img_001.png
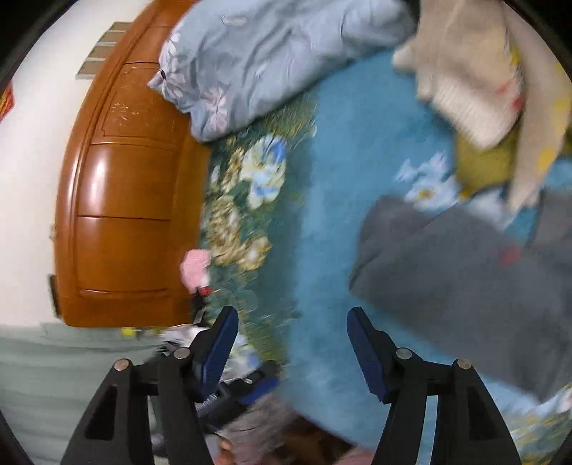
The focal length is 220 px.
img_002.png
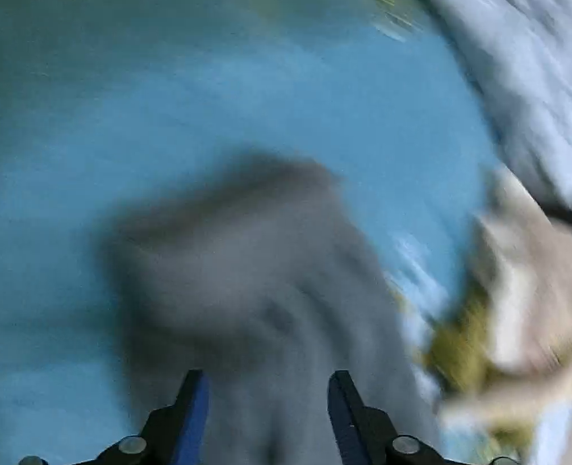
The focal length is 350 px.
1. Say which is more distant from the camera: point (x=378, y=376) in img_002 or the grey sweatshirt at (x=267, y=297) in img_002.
point (x=378, y=376) in img_002
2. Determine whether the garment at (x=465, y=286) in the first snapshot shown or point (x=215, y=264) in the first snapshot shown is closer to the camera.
garment at (x=465, y=286) in the first snapshot shown
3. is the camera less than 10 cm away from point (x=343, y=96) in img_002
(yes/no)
no
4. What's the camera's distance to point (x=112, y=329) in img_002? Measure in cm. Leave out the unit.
10.7
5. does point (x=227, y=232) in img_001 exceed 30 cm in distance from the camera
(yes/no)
yes
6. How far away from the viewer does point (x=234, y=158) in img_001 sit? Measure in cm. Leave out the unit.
57.3
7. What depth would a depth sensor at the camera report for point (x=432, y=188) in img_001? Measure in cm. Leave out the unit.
23.5
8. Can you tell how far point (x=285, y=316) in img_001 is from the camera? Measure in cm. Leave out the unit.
42.8
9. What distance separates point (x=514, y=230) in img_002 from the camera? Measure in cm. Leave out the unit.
30.5
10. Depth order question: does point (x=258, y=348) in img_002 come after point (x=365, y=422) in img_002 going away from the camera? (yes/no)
yes
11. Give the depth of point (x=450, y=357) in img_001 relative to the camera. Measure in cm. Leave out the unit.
20.8
